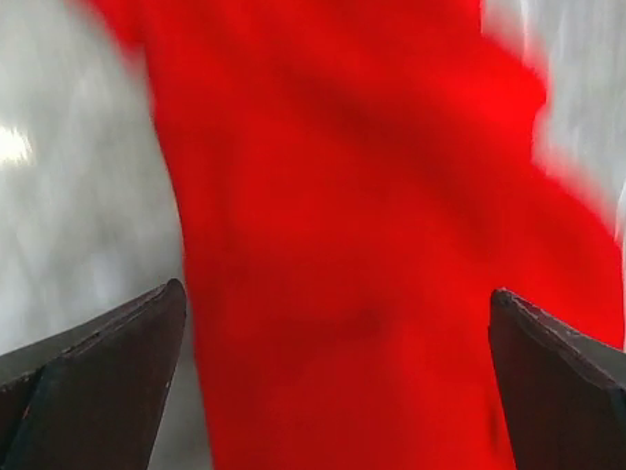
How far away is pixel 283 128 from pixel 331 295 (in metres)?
0.073

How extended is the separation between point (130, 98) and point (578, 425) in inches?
7.20

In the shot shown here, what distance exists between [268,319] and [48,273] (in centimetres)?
8.2

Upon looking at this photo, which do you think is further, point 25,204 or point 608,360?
point 25,204

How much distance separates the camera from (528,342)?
0.372 ft

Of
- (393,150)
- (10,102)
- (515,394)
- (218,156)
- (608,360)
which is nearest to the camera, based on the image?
(608,360)

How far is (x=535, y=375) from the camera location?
0.108m

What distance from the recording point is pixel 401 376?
0.245 m

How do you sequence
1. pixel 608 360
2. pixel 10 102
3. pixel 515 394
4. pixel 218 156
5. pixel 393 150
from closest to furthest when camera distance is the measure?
pixel 608 360
pixel 515 394
pixel 10 102
pixel 218 156
pixel 393 150

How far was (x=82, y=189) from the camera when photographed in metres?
0.200

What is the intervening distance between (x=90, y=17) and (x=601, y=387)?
200 millimetres

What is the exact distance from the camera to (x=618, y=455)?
7.3 centimetres

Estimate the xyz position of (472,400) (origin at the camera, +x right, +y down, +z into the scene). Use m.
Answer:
(0.079, 0.082, 0.261)

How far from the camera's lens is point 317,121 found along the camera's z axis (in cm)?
22.8

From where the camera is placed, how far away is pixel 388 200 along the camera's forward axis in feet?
0.790

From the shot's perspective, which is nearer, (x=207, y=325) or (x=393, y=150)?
(x=207, y=325)

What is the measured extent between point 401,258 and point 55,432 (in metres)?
0.175

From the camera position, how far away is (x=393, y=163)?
0.239 m

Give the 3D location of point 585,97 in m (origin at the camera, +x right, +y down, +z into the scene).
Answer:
(0.167, -0.085, 0.317)

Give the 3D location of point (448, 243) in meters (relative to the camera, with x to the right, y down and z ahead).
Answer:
(0.065, 0.004, 0.253)

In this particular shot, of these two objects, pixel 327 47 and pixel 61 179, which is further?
pixel 327 47

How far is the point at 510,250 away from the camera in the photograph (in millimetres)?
262

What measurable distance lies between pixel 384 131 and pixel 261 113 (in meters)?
0.054
